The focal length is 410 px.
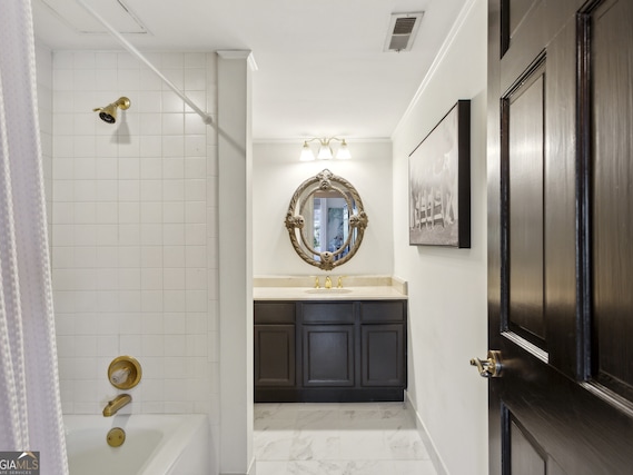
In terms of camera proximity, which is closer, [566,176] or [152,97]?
[566,176]

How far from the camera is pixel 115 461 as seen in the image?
1925mm

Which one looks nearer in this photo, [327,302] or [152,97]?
[152,97]

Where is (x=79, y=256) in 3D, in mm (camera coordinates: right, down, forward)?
(-1208, 97, 2102)

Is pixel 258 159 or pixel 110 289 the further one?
pixel 258 159

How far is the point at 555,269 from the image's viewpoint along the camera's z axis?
0.71 meters

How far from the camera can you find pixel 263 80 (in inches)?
95.6

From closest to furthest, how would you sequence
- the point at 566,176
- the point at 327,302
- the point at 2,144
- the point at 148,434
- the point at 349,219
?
the point at 2,144 < the point at 566,176 < the point at 148,434 < the point at 327,302 < the point at 349,219

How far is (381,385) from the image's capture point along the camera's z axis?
10.5 feet

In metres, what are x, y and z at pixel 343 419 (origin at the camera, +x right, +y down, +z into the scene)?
(0.20, 1.33, 2.96)

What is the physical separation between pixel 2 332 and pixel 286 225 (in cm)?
343

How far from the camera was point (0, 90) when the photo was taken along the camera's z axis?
17.4 inches

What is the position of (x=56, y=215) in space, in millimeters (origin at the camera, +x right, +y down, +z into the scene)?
(-1322, -113, 2097)

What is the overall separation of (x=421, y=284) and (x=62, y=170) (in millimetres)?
2184

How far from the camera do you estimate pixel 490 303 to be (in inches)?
42.3

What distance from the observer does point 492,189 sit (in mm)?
1034

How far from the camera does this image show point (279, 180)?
12.8 feet

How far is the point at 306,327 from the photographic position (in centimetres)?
321

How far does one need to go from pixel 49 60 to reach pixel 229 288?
1.46m

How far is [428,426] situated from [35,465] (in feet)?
7.92

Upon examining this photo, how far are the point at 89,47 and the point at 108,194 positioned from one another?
2.40ft

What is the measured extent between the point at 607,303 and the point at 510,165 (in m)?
0.44

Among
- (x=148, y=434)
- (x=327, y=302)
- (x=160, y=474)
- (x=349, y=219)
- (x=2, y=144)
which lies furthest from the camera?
(x=349, y=219)
